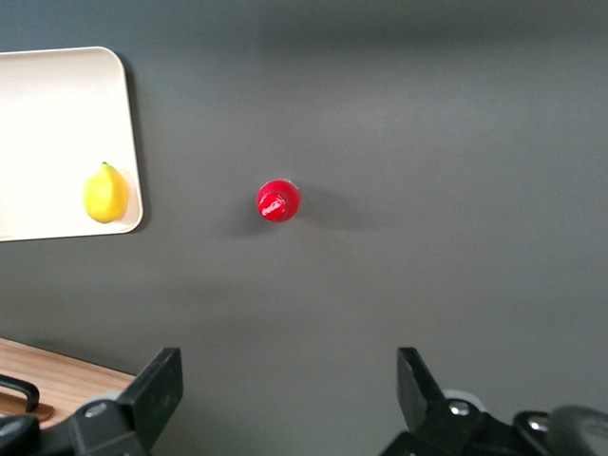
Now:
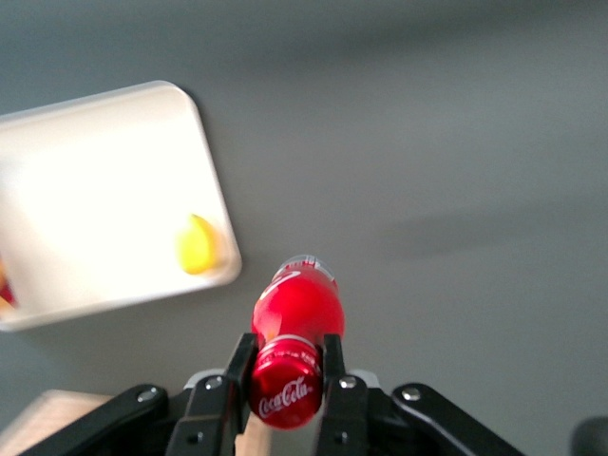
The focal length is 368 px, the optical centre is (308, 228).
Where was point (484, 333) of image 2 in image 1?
[362, 323]
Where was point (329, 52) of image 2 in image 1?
[244, 45]
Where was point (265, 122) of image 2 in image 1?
[183, 95]
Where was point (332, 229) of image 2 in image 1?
[229, 198]
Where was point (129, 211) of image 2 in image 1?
[55, 153]
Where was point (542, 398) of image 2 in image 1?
hidden
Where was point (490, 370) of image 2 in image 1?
[365, 363]
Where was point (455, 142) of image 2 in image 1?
[346, 137]
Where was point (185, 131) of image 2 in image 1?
[114, 92]
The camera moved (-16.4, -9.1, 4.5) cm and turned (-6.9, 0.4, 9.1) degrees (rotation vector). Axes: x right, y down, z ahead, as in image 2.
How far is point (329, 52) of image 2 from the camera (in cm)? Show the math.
In image 1: (244, 45)
Lens distortion: small
Without the rotation = (244, 45) rotated by (6.9, -0.4, -9.1) degrees = (203, 0)
Disparity in x = 203 − 329 = -126 px
Pixels from centre = 203 − 308 = -105 px
Depth = (focal length × move right − pixels from centre × move ahead) / disparity = (368 × (-16.4) − (-105) × 4.5) / (-126) = (-6035.2 − (-472.5)) / (-126) = -5562.7 / (-126) = 44.1 cm
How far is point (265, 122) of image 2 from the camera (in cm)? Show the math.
In image 1: (183, 95)
Lens distortion: small
Without the rotation = (183, 95) rotated by (6.9, -0.4, -9.1) degrees = (150, 65)
Disparity in x = 150 − 265 = -115 px
Pixels from centre = 150 − 308 = -158 px
Depth = (focal length × move right − pixels from centre × move ahead) / disparity = (368 × (-16.4) − (-158) × 4.5) / (-115) = (-6035.2 − (-711)) / (-115) = -5324.2 / (-115) = 46.3 cm
